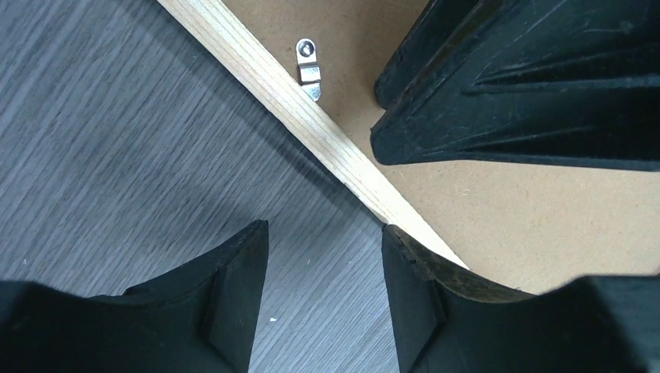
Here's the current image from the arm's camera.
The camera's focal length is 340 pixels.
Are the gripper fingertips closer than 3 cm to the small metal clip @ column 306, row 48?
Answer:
No.
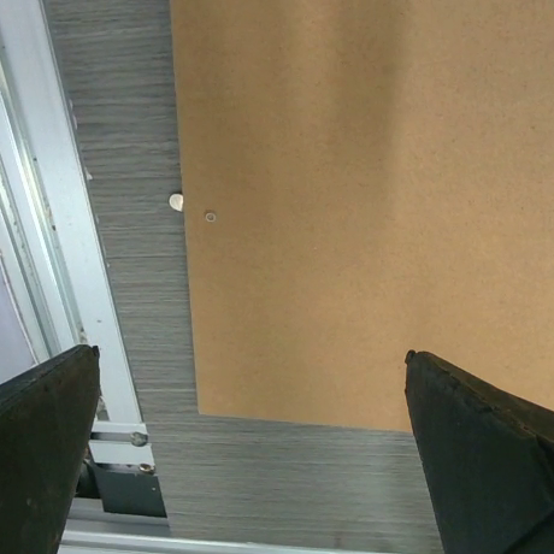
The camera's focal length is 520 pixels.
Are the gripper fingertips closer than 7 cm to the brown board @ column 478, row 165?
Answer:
No.
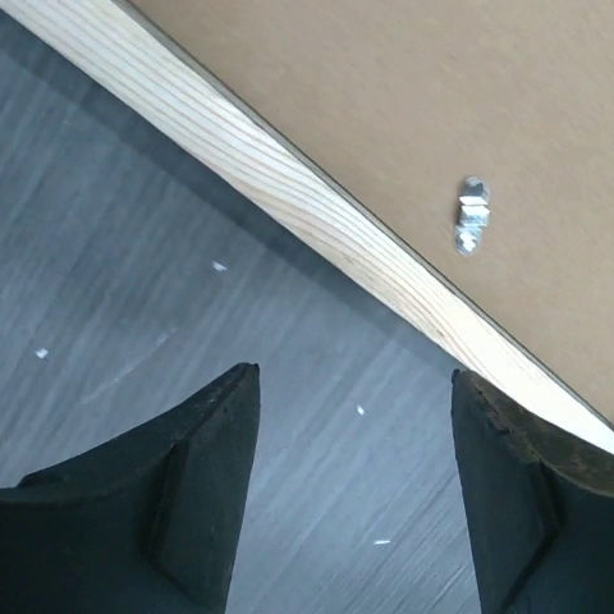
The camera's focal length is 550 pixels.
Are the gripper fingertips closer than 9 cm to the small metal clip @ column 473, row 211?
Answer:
Yes.
